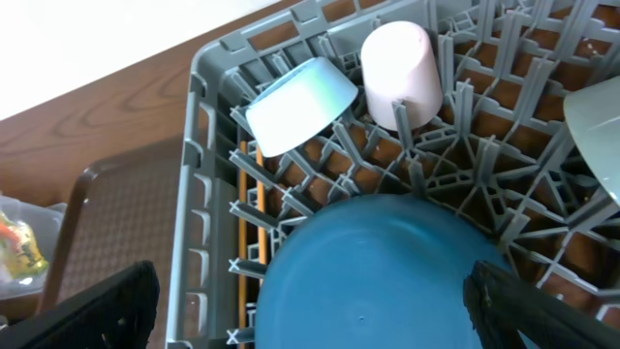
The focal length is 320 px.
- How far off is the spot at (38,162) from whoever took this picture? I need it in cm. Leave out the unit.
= 62.5
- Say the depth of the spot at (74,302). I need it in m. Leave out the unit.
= 0.067
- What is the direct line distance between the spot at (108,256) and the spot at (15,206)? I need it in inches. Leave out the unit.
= 6.6
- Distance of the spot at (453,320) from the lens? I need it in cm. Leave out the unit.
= 17.7
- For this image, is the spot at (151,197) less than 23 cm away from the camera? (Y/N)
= N
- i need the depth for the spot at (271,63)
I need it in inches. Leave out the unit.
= 16.1
